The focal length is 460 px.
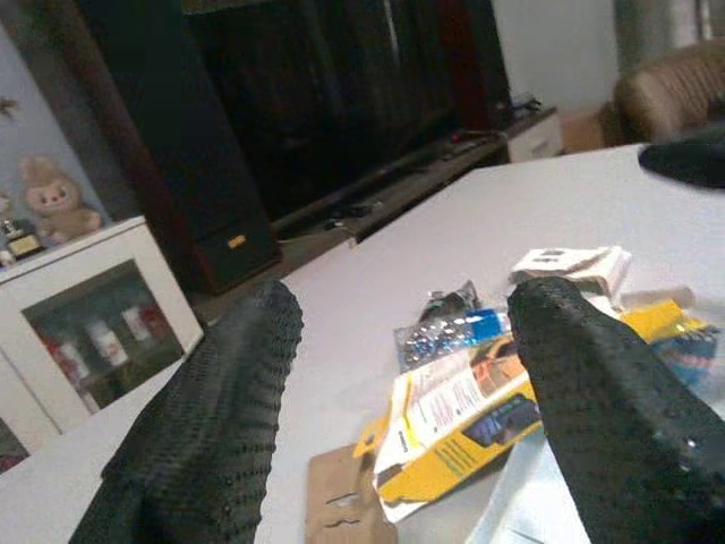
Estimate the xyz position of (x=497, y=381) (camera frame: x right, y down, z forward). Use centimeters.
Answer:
(7.8, 6.4, 26.7)

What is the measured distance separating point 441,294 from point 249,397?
43.3 centimetres

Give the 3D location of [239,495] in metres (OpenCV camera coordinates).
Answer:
(-0.018, 0.032, 0.065)

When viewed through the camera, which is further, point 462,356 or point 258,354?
point 462,356

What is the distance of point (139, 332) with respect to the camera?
41.70 inches

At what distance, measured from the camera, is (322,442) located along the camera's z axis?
1.230 feet

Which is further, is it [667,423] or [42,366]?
[42,366]

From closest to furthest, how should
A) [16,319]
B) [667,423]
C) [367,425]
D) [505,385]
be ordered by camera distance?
[667,423] < [505,385] < [367,425] < [16,319]

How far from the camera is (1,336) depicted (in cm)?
86.4

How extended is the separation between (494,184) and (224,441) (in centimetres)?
89.1

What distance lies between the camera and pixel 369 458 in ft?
1.045

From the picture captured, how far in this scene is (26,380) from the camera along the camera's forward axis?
0.888 meters

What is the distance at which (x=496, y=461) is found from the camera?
0.297 metres

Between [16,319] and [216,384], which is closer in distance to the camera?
[216,384]

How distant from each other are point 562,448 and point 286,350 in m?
0.054

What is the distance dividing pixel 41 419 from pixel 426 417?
937 millimetres

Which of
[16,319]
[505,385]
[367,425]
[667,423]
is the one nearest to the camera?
[667,423]

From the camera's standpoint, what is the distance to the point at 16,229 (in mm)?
1079

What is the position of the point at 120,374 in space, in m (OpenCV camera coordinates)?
(-0.551, 0.233, 1.031)

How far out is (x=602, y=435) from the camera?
67 mm

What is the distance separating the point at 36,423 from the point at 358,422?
83.7 centimetres

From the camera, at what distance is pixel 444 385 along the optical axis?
0.299 meters
